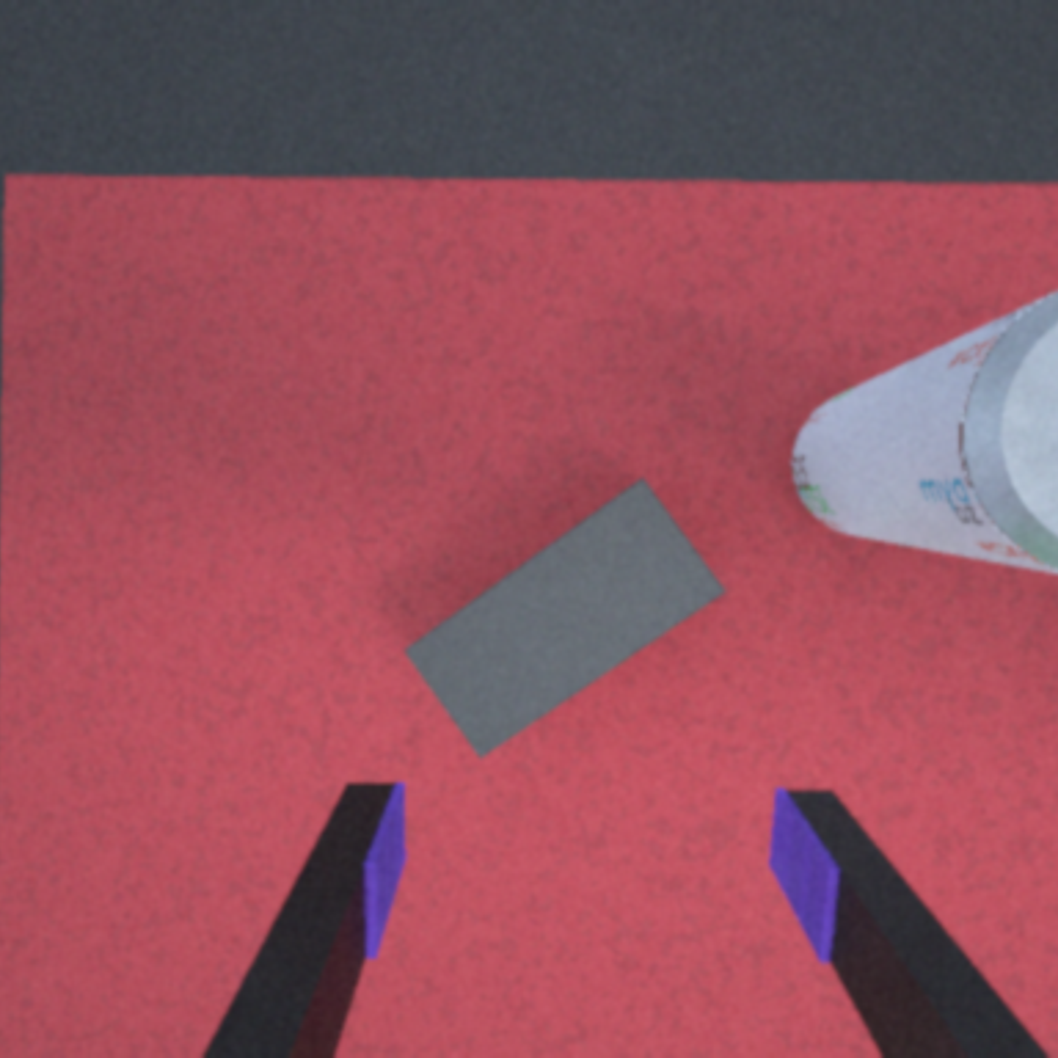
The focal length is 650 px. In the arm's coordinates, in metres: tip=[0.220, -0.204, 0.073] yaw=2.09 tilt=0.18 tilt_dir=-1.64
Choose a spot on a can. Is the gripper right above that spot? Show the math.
Can: at (1056, 436)
Spot straight below the gripper: (611, 655)
Offset right in the picture ~ 0.075 m
Offset up in the picture ~ 0.063 m
Picture right, in the arm's axes = (cos(yaw), sin(yaw)) = (cos(2.09), sin(2.09)) = (-0.496, 0.868)
Picture up, in the arm's axes = (-sin(yaw), cos(yaw)) = (-0.868, -0.496)
Move = offset right * picture right + offset up * picture up = 0.075 * (-0.496, 0.868) + 0.063 * (-0.868, -0.496) = (-0.092, 0.034) m
New position = tip + move = (0.220, -0.204) + (-0.092, 0.034) = (0.128, -0.170) m
Distance to move = sqrt((-0.092)**2 + 0.034**2) = 0.098 m
Lined up (within 0.02 m)? 0.098 >= 0.02, so no
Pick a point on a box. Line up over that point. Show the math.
Box: at (563, 618)
Spot straight below the gripper: (611, 655)
Offset right in the picture ~ -0.016 m
Offset up in the picture ~ 0.012 m
Picture right, in the arm's axes = (cos(yaw), sin(yaw)) = (cos(2.09), sin(2.09)) = (-0.496, 0.868)
Picture up, in the arm's axes = (-sin(yaw), cos(yaw)) = (-0.868, -0.496)
Move = offset right * picture right + offset up * picture up = -0.016 * (-0.496, 0.868) + 0.012 * (-0.868, -0.496) = (-0.002, -0.020) m
New position = tip + move = (0.220, -0.204) + (-0.002, -0.020) = (0.218, -0.224) m
Distance to move = sqrt((-0.002)**2 + (-0.020)**2) = 0.02010 m
Lined up already (within 0.02 m)? 0.02010 >= 0.02, so no
